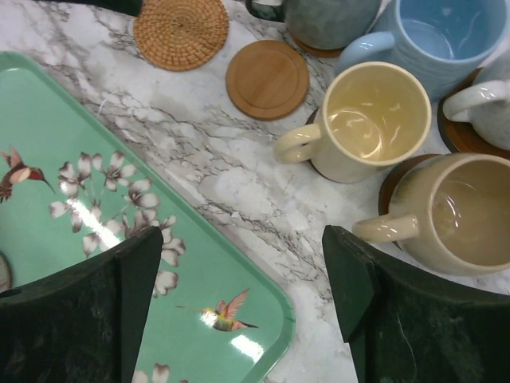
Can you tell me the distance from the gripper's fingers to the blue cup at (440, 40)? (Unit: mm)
Distance is 322 mm.
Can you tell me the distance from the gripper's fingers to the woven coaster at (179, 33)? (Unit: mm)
Distance is 291 mm.
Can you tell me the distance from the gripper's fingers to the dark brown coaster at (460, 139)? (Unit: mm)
Distance is 283 mm.
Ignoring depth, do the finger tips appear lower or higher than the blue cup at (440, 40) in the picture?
The finger tips are lower in the picture.
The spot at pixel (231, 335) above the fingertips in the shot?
No.
